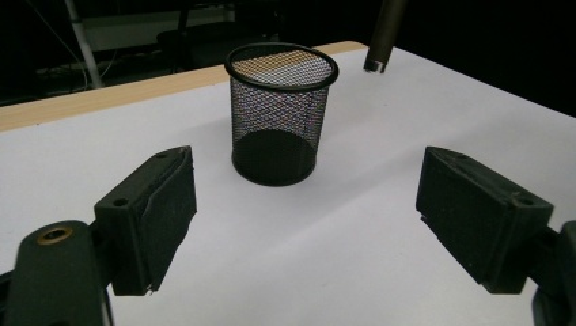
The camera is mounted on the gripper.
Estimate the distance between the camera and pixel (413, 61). That's 53.2 centimeters.
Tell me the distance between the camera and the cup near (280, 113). It's 21.9 centimeters away.
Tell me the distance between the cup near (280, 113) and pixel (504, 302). ~20.5 centimeters
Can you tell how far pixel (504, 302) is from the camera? It's roughly 20.2 centimeters from the lens.
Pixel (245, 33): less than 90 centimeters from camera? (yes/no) No.
